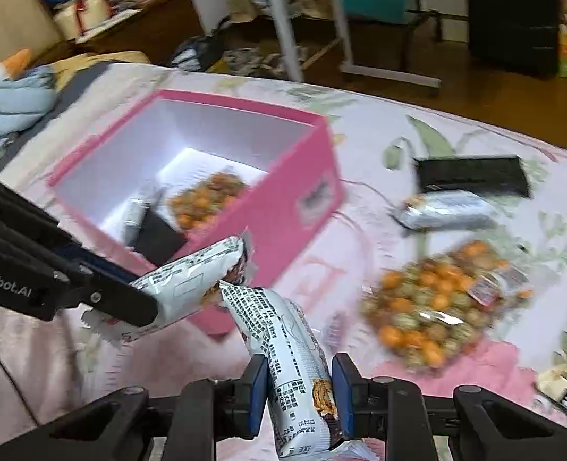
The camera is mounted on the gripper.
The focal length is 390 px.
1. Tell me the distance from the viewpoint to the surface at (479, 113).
116.1 centimeters
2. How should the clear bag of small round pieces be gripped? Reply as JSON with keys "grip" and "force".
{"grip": "pinch a loose edge of the bag", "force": "gentle"}
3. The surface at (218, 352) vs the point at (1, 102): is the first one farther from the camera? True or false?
False
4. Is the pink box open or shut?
The pink box is open at the top.
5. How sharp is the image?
Somewhat soft and blurry
